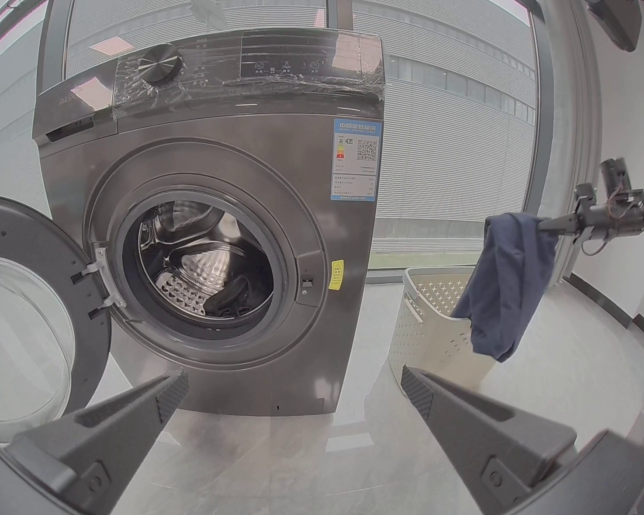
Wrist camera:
**From where this photo was taken, how far away is the steel drum at pixel (202, 268)? A rough figure will do. Say it as you would aloud.**
sixty-three centimetres

**From where this photo was taken, how far away is the surface at (490, 206)? A rough figure will do. Say it as you would aloud.**
one hundred twenty-nine centimetres

**From where this photo was taken, how far away is the surface at (84, 306)? A rough figure will do. Say it as you would aloud.**
twenty-six centimetres

**From where this photo was taken, how far away is the surface at (271, 251)? A rough figure will do. Say it as you would aloud.**
thirty-four centimetres

